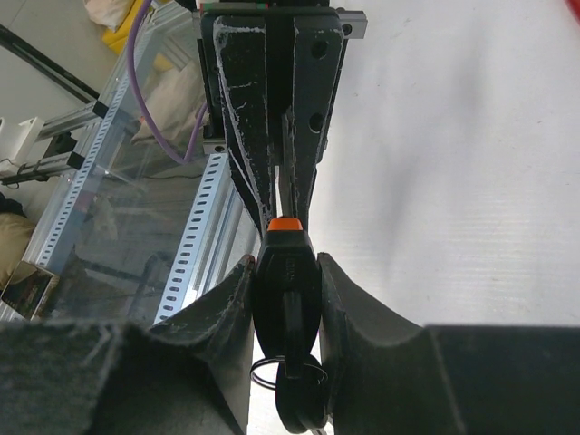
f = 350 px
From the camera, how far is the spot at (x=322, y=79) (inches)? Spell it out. Six inches.
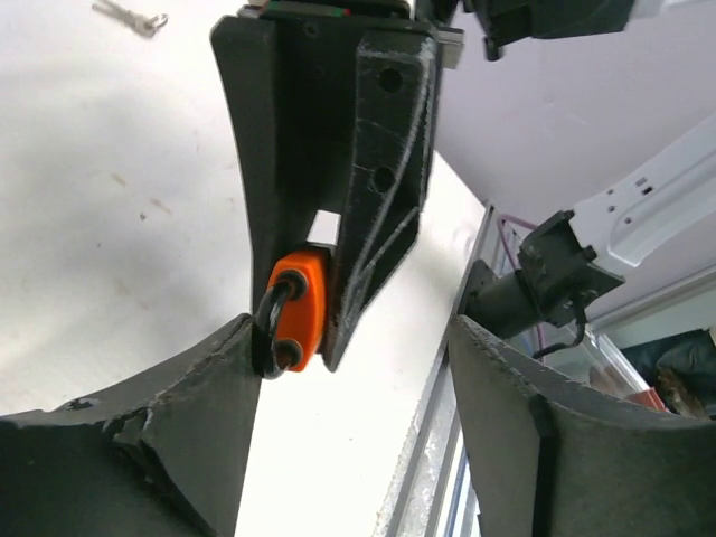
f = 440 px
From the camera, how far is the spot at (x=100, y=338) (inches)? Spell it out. Eight inches.
